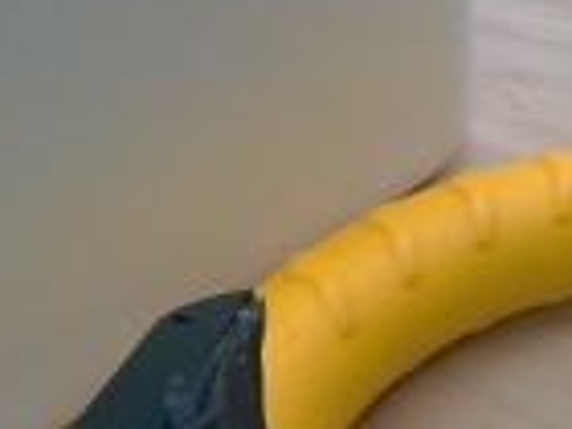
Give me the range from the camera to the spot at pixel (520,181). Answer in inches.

9.3 inches

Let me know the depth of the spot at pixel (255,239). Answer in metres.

0.252 metres

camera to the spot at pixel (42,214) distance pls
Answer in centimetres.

20.8 centimetres

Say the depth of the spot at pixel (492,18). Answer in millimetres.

387 millimetres

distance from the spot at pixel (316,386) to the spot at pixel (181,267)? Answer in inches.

2.2 inches

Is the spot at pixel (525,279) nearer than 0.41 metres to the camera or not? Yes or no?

Yes

